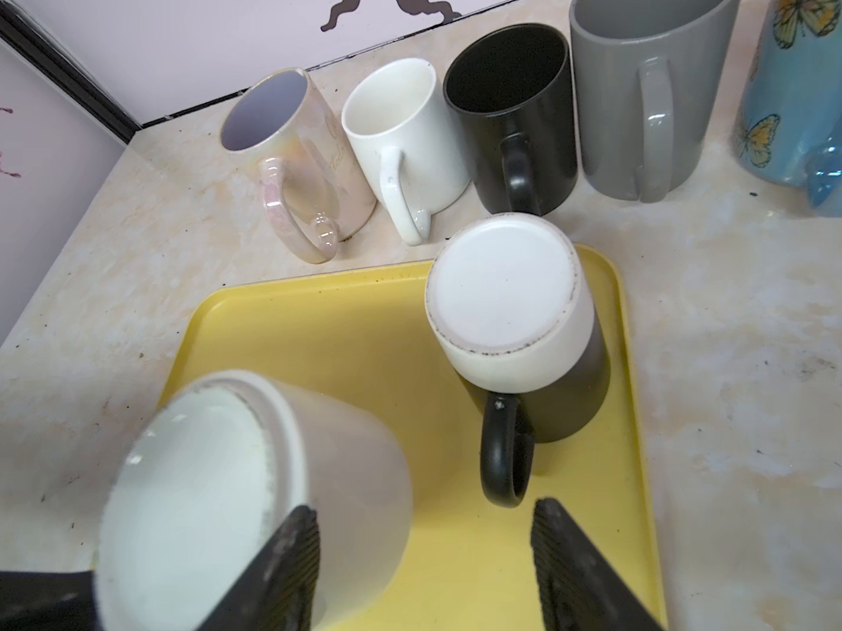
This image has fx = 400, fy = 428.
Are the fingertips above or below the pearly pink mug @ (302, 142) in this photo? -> Below.
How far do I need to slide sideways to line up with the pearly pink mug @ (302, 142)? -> 0.086 m to the left.
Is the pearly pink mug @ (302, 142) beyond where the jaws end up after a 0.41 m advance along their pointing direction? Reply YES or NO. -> NO.
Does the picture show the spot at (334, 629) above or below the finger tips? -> Below.
